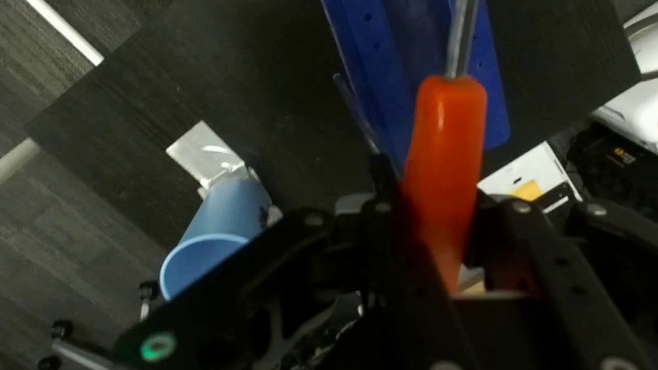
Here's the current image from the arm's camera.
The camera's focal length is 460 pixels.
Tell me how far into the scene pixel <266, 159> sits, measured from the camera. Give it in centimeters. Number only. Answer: 45.4
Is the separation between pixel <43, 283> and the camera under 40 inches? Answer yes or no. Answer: no
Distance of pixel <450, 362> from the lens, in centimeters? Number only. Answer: 7.4
